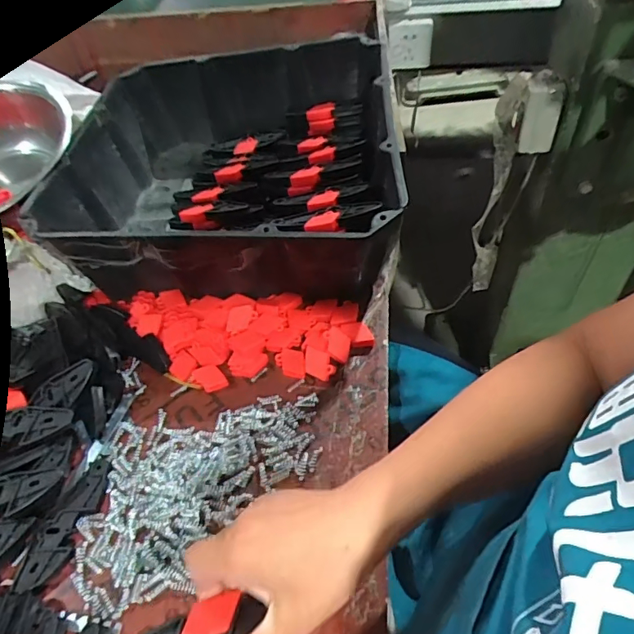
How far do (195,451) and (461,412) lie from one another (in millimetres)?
286

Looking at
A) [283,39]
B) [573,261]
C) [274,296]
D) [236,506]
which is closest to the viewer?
[236,506]

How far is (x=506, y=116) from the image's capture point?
74.9cm

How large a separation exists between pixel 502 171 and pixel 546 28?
409 millimetres

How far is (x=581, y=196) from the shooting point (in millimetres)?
733

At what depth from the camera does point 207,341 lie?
1.857 feet

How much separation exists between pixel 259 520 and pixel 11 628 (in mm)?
269

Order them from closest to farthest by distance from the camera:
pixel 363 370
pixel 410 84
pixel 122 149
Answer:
pixel 363 370 → pixel 122 149 → pixel 410 84

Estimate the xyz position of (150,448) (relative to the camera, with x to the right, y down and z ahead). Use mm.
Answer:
(-176, 139, 504)

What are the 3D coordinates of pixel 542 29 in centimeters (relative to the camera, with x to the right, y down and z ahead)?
(47.2, -60.3, 100.2)

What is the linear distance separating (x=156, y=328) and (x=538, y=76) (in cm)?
64.3

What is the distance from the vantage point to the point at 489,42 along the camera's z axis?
97.3 centimetres

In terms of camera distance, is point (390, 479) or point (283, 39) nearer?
point (390, 479)

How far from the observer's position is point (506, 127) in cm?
76.7

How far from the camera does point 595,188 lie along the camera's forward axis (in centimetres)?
71.6

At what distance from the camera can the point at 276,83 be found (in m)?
0.819

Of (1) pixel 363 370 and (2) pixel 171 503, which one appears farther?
(1) pixel 363 370

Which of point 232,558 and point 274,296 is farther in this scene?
point 274,296

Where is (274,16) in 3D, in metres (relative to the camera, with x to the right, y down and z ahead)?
(-0.089, -0.634, 1.008)

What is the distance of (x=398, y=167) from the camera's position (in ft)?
1.713

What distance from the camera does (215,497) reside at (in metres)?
0.461

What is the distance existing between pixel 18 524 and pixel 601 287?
0.983m

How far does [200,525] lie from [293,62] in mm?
699
